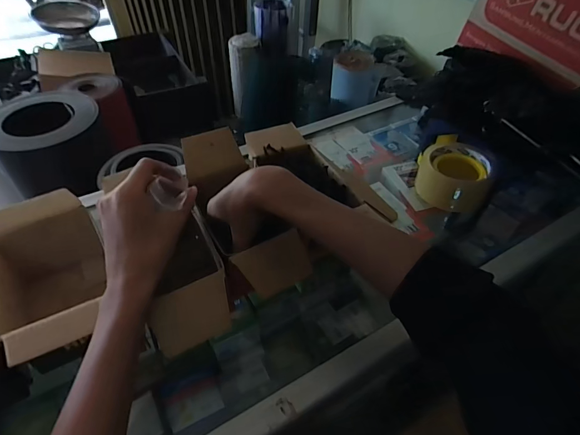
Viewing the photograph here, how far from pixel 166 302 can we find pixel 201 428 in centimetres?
20.0

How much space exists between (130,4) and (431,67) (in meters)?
1.726

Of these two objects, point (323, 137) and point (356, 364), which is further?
point (323, 137)

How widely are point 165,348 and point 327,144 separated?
17.26 inches

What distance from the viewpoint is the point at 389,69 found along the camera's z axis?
127.2cm

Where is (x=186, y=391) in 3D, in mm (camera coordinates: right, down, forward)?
(-128, 215, 444)

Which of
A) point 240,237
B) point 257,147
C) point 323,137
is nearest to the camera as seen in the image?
point 240,237

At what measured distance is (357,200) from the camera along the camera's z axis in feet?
1.376

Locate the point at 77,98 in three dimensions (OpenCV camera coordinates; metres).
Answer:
(-0.497, -0.278, 0.842)

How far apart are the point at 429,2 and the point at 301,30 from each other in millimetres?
654

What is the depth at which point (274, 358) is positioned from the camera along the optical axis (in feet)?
1.649

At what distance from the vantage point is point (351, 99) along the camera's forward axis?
41.30 inches

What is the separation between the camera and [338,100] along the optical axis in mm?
1065

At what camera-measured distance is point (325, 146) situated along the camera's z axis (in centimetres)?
62.5

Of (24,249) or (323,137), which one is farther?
(323,137)

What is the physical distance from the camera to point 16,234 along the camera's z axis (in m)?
0.359

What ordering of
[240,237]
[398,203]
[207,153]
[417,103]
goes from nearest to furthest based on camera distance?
1. [240,237]
2. [207,153]
3. [398,203]
4. [417,103]

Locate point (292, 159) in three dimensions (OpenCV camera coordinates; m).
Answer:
(0.003, -0.075, 0.468)

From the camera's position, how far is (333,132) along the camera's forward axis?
0.656 m

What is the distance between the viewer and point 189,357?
0.486 meters

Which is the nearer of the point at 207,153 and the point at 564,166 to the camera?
the point at 207,153

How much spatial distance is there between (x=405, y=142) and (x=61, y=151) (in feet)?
2.648

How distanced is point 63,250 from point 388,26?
155.7 centimetres
